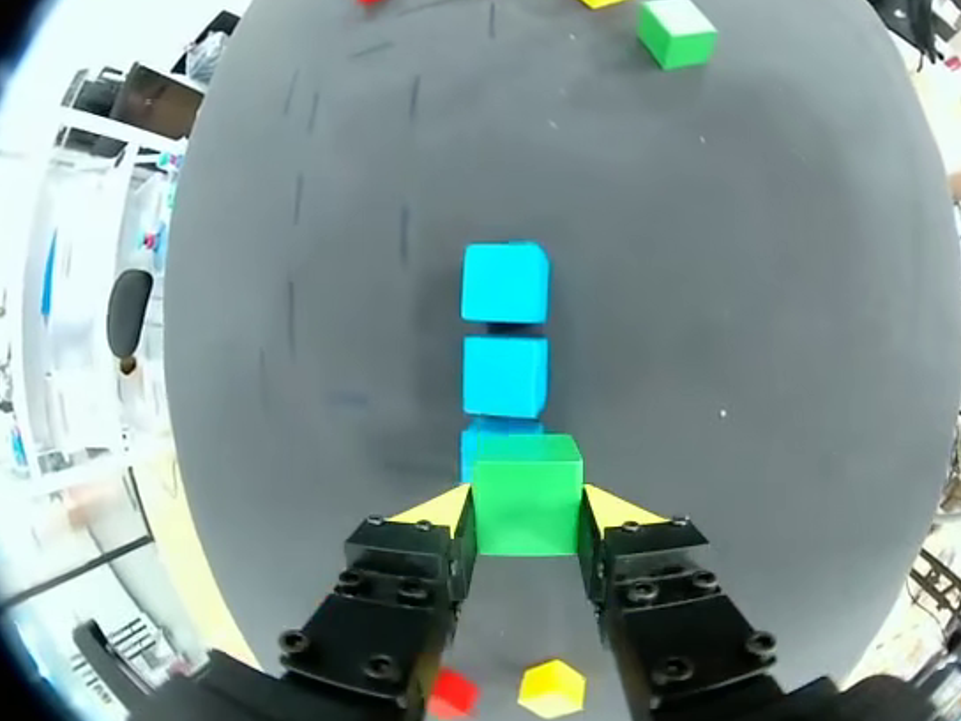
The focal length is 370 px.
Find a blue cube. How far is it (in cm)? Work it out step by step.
Location: (502, 274)
Edges: (505, 244), (505, 322)
Apparent span = 322 - 244 = 78 px
Real span ≈ 3.0 cm
Depth = focal length · real span / apparent span = 370 · 3.0 / 78 = 14.2 cm
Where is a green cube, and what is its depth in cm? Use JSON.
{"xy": [527, 474], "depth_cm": 9.6}
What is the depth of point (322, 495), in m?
0.198
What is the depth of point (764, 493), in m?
0.153
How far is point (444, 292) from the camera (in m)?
0.176
